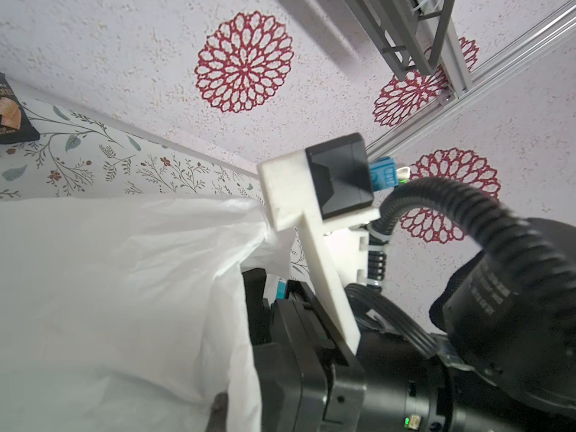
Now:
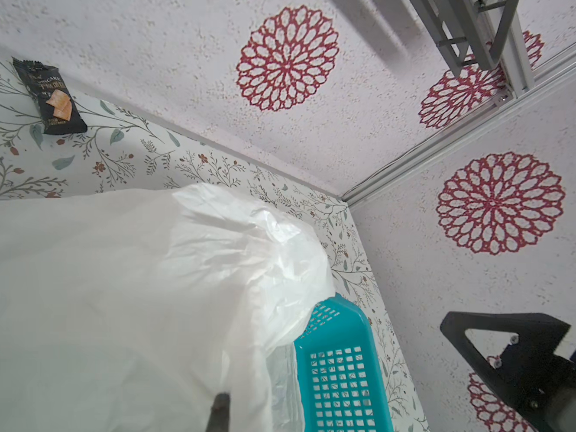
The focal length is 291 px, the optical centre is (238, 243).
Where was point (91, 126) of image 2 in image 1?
[43, 133]
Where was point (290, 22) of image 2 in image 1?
[245, 27]
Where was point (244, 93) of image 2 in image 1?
[204, 96]
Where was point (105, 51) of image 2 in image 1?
[56, 55]
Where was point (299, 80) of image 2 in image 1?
[258, 83]
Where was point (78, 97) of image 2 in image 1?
[28, 103]
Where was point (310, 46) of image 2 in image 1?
[266, 50]
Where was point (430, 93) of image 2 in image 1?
[382, 94]
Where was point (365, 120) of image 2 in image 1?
[324, 119]
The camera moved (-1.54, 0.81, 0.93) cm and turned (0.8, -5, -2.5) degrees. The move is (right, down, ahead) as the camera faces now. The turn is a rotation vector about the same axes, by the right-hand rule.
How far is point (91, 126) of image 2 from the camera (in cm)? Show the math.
Match in image 1: (43, 133)
Lens distortion: small, but non-square pixels can throw off triangulation
Depth by eye ≈ 39.1 cm
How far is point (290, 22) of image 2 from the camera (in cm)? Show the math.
Match in image 1: (245, 27)
Lens distortion: small, but non-square pixels can throw off triangulation
Depth by eye ≈ 43.1 cm
